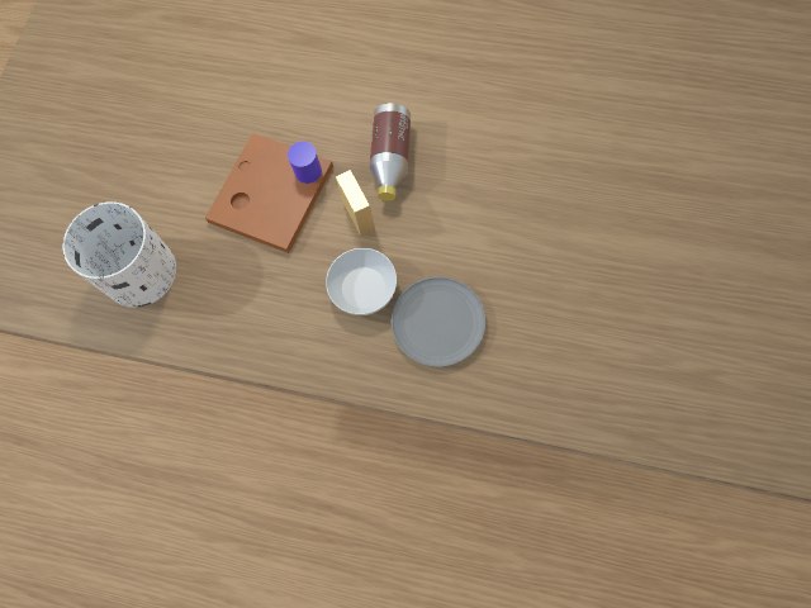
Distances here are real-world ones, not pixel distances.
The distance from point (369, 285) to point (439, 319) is 5.1 in.
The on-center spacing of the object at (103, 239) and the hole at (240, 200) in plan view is 8.3 in.
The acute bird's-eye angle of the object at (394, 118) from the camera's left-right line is 87°.
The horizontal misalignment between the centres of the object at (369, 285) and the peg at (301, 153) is 9.3 in.
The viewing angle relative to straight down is 20°.
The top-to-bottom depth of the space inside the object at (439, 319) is 0.4 in.
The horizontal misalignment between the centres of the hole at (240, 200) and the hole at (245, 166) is 2.7 in.
